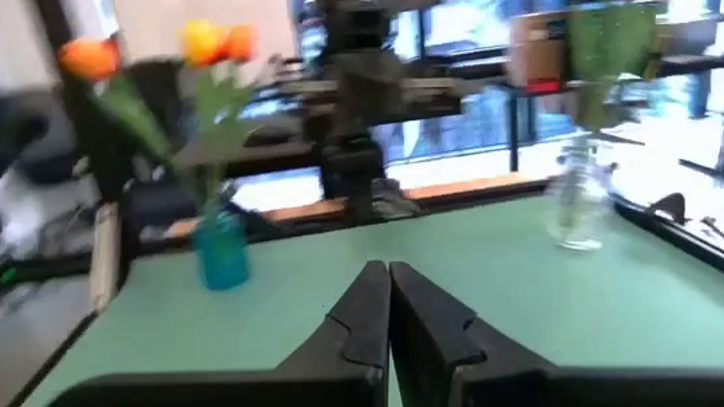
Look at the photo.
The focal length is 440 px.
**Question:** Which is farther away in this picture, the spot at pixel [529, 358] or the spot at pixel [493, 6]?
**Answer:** The spot at pixel [493, 6].

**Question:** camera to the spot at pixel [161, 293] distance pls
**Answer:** ~22.4 inches.

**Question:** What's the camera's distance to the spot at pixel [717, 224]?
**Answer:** ~21.6 inches.

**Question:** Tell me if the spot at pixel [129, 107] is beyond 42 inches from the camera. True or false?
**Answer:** False.

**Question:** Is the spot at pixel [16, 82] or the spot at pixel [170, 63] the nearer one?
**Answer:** The spot at pixel [170, 63].

